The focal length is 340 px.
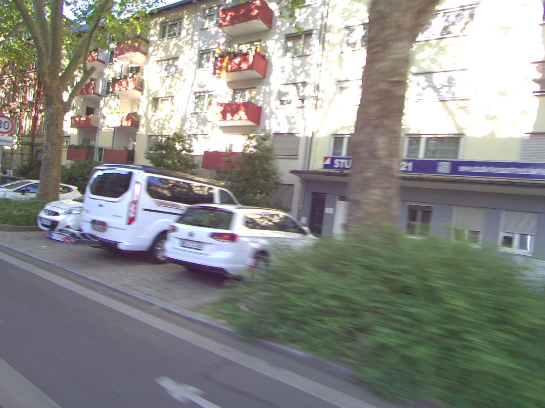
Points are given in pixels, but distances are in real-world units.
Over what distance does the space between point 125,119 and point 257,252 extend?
24.7 meters

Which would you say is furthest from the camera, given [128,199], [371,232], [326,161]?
[326,161]

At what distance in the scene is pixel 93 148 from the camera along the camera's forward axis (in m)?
29.3

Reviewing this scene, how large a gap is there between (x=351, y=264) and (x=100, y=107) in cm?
3117

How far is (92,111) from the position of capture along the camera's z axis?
3185 cm

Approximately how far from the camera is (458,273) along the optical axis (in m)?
3.94

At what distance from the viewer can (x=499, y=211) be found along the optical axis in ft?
44.2

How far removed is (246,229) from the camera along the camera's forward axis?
6.15m

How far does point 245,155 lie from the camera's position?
16780 millimetres

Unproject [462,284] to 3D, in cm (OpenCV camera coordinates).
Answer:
(224, 91, 391)

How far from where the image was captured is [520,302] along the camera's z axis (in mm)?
3349

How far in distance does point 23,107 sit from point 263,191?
34800 millimetres

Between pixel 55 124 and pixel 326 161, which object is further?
pixel 326 161

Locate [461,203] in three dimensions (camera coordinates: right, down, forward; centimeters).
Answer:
(798, -3, 1417)

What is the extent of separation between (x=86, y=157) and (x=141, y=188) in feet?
84.1

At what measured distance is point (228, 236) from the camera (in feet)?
18.9

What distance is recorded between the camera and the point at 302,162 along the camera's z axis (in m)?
18.6

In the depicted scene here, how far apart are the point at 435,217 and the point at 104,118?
2753 cm

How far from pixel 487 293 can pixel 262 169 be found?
12.9m

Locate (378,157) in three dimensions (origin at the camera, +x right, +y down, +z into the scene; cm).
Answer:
(172, -73, 545)

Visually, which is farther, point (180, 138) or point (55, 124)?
point (180, 138)

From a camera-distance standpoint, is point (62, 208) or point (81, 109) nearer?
point (62, 208)

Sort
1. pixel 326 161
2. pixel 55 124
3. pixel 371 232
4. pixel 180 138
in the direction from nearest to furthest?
pixel 371 232
pixel 55 124
pixel 326 161
pixel 180 138
